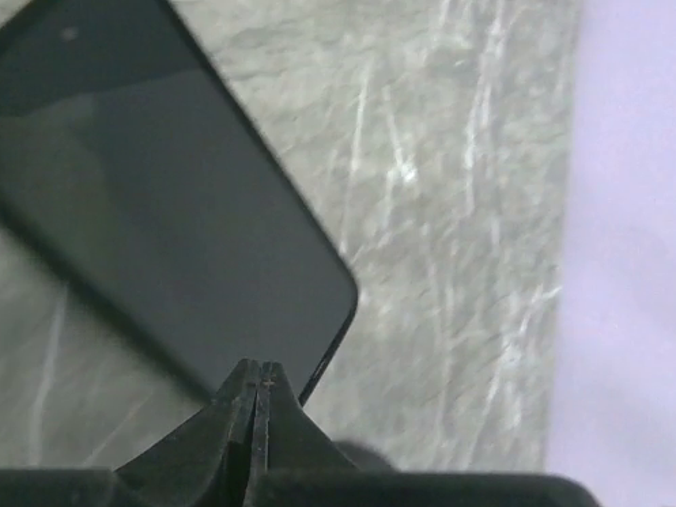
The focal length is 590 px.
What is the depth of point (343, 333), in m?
0.232
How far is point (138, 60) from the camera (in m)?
0.157
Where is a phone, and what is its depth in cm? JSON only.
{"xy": [91, 135], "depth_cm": 15.0}
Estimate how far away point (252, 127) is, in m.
0.188
